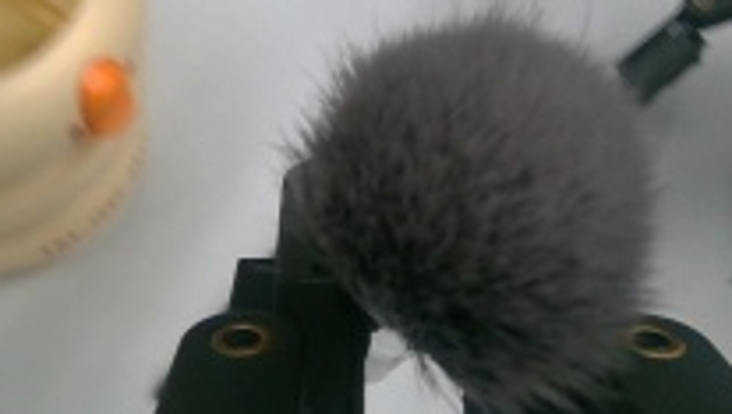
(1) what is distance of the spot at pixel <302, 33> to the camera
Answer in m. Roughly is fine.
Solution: 0.31 metres
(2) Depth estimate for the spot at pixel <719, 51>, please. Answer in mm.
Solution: 367 millimetres
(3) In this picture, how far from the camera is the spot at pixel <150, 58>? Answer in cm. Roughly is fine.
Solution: 29 centimetres
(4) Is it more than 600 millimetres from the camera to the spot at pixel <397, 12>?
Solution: no
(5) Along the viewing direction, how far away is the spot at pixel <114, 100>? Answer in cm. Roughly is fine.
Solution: 18 centimetres
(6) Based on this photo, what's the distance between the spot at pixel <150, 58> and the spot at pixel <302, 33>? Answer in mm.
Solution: 62 millimetres
